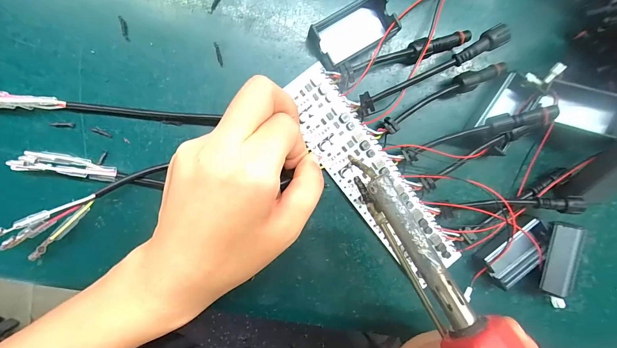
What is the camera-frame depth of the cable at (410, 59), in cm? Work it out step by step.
Edges: (340, 78), (471, 31)
Actual span parallel to the image plane ≈ 9.4 cm
Apparent span = √((471 − 340)² + (78 − 31)²) = 139 px
Focal length ≈ 300 px
Depth = focal length × actual span / apparent span = 300 × 9.4 / 139 = 20.3 cm
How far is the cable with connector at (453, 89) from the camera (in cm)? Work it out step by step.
Edges: (383, 128), (503, 62)
Actual span parallel to the image plane ≈ 9.4 cm
Apparent span = √((503 − 383)² + (128 − 62)²) = 137 px
Depth = focal length × actual span / apparent span = 300 × 9.4 / 137 = 20.6 cm
